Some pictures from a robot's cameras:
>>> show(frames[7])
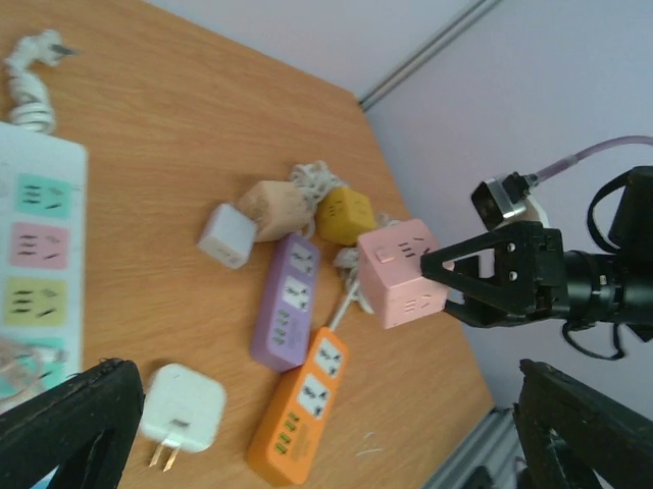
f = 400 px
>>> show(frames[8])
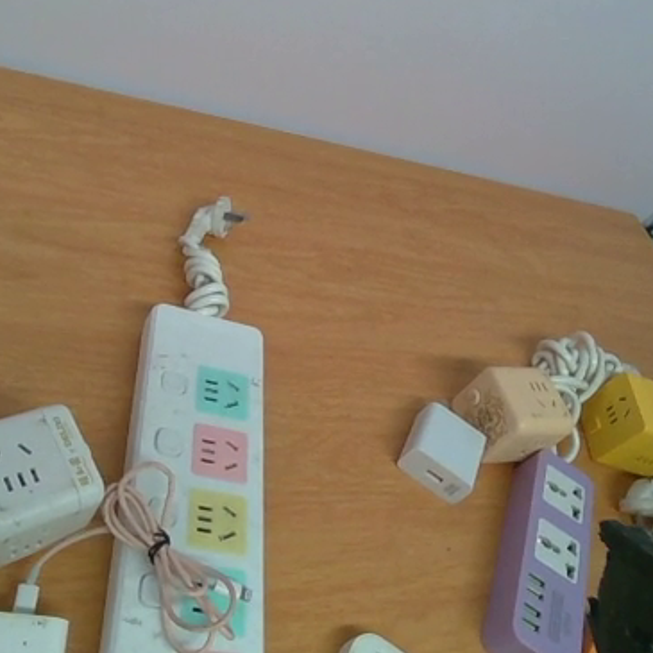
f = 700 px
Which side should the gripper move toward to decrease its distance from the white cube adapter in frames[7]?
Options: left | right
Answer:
left
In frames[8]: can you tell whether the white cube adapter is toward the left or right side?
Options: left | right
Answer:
left
